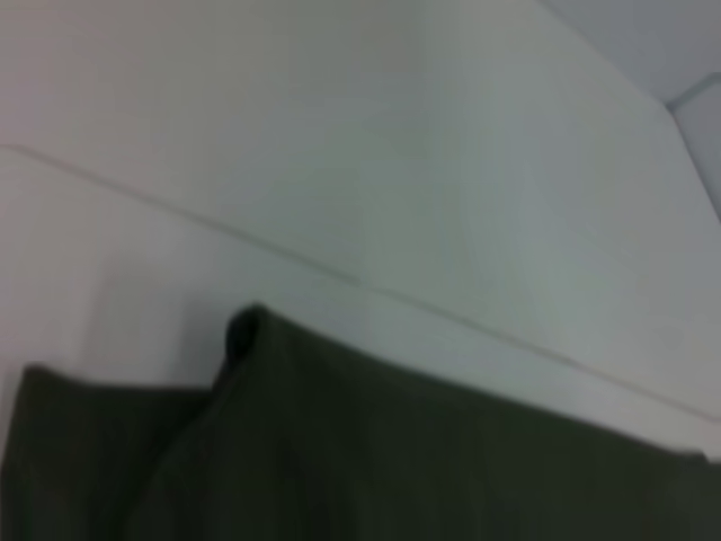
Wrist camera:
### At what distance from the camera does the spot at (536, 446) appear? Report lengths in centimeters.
The depth is 41.4cm.

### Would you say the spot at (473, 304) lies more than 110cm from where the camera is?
no

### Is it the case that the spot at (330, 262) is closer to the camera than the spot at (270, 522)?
no

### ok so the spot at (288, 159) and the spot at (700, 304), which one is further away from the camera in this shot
I'd go with the spot at (700, 304).

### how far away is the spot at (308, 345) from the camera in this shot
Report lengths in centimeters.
Approximately 33.4cm.

